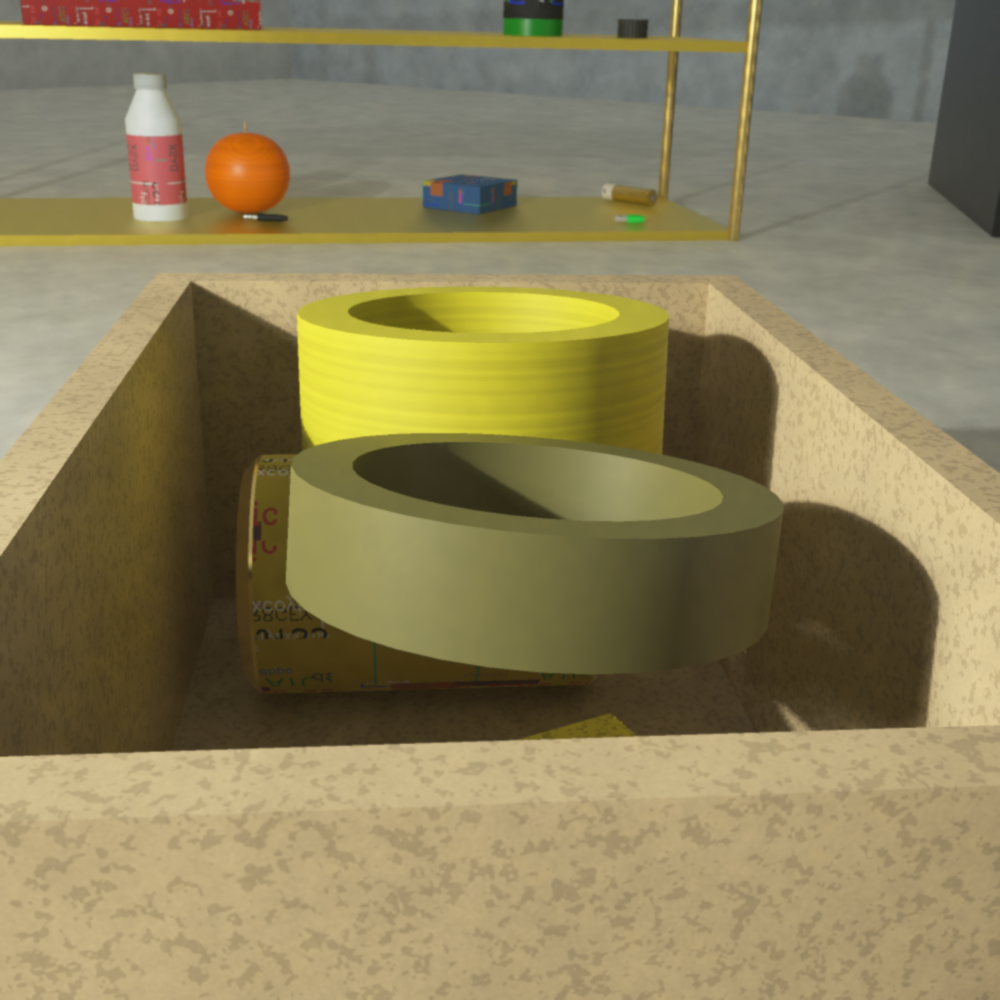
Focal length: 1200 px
(1) From where this photo was taken, how far away is the spot at column 886, row 193? (Unit: centimetres) Just the number.
Solution: 155.0
(2) From where this photo was taken, how far away is the spot at column 71, row 461? (Unit: centimetres) Just the number.
Solution: 24.2
(3) From where this photo was taken, how far away is the spot at column 805, row 51? (Unit: centimetres) Just the number.
Solution: 279.6
(4) From where this photo was taken, how far away is the spot at column 743, row 232? (Unit: centimetres) Just the number.
Solution: 124.0
(5) From where this photo was taken, how far away is the spot at column 465, row 838? (Unit: centimetres) Just the number.
Solution: 14.0
